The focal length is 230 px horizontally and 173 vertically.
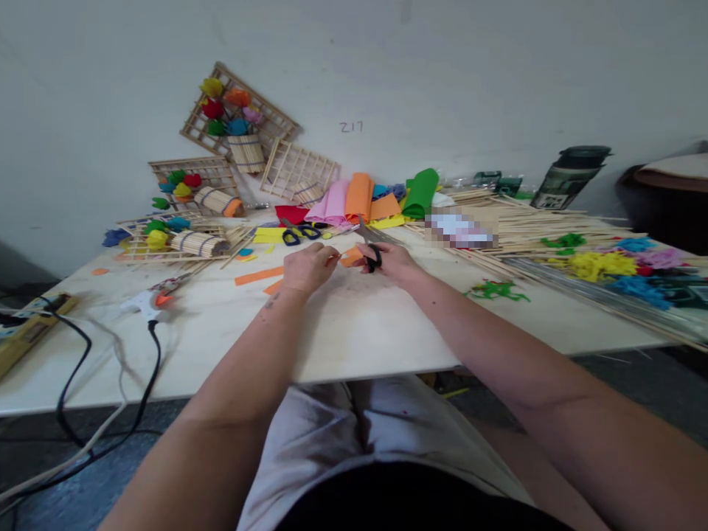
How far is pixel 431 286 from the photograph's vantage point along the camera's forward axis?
31.8cm

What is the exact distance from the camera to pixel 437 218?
0.561 m

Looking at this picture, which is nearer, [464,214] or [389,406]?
[389,406]

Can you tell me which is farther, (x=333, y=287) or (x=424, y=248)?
(x=424, y=248)

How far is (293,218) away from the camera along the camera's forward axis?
641mm

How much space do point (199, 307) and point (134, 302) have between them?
4.34 inches

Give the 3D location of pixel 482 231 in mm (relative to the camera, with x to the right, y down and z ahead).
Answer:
(252, -92, 492)

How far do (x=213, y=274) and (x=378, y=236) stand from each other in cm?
37.7

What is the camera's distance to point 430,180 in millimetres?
665

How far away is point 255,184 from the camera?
0.684 meters

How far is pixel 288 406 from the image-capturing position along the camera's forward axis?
362 mm

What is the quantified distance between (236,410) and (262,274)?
0.979 feet

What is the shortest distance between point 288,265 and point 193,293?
22.3 centimetres

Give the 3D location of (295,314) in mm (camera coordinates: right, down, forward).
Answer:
(-77, 84, 296)

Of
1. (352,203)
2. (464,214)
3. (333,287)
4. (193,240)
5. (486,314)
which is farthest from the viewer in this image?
(352,203)

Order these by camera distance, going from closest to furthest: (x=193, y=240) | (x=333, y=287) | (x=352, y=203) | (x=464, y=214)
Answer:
(x=333, y=287)
(x=193, y=240)
(x=464, y=214)
(x=352, y=203)

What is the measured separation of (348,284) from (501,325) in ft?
0.733

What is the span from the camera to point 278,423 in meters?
0.336

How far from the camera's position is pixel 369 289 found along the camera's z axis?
0.405m

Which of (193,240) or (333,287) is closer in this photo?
(333,287)

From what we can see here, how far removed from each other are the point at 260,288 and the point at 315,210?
0.328 m

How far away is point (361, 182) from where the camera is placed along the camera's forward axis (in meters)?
0.670

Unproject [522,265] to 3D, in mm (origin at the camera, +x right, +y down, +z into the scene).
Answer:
(285, -1, 433)
